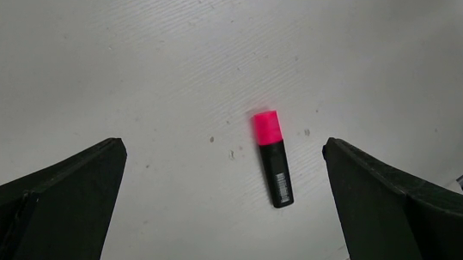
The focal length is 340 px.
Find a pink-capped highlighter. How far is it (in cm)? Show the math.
Location: (266, 123)
Opposite edges: (264, 113), (283, 206)
Apparent size = √((283 - 264)² + (206 - 113)²) = 95 px
True size ≈ 10.4 cm
Distance from the camera = focal length × true size / apparent size = 340 × 10.4 / 95 = 37.2 cm
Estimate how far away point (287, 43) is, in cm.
37.1
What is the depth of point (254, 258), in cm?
36.8
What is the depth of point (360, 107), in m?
0.40
